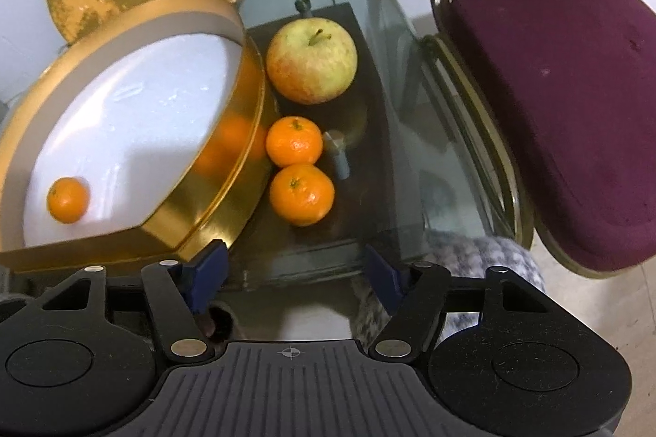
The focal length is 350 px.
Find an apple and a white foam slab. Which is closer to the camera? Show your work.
Apple: pixel (311, 55), depth ≈ 26.7 cm
White foam slab: pixel (139, 124), depth ≈ 35.1 cm
Compare the depths: 26.7 < 35.1
Answer: apple
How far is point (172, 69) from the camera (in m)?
0.382
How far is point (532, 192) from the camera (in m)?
0.251
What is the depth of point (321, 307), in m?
0.619
